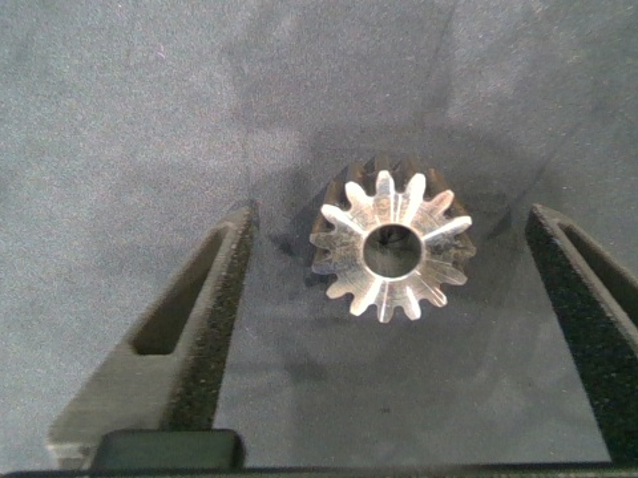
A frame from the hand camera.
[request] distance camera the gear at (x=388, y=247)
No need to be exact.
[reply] approx. 11 cm
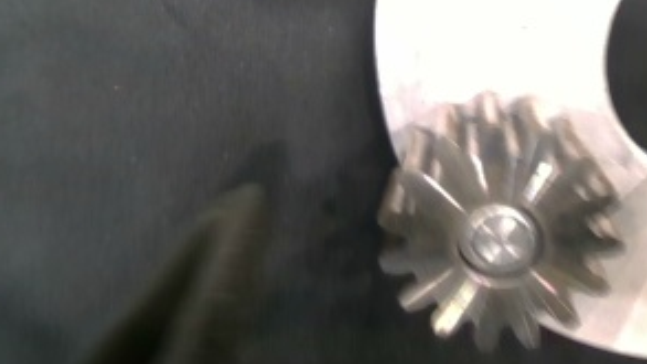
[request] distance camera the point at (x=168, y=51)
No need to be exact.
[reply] approx. 15 cm
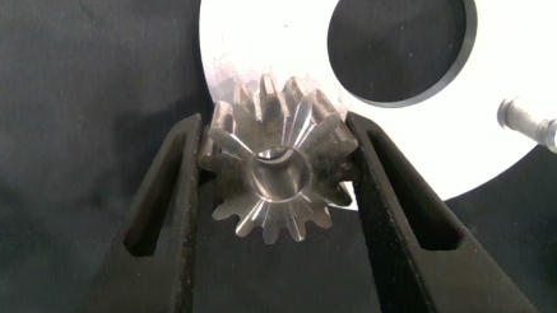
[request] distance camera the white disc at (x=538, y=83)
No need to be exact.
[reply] approx. 15 cm
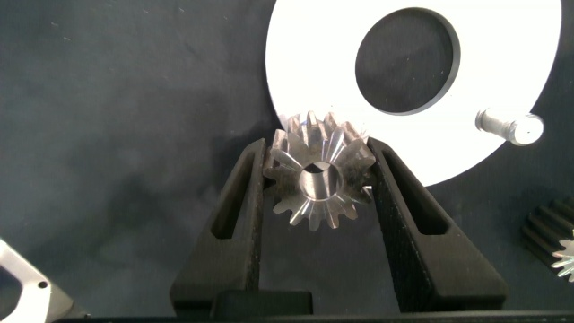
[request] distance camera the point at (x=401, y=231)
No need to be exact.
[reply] approx. 8 cm
